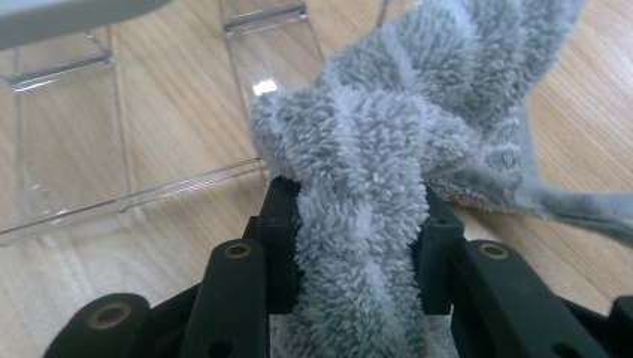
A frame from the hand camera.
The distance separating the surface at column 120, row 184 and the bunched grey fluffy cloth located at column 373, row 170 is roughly 4.5 inches.
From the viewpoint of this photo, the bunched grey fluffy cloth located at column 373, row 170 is 3.0 inches away.
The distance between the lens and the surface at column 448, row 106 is 3.5 inches.
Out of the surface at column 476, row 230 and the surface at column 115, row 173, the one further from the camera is the surface at column 115, row 173.
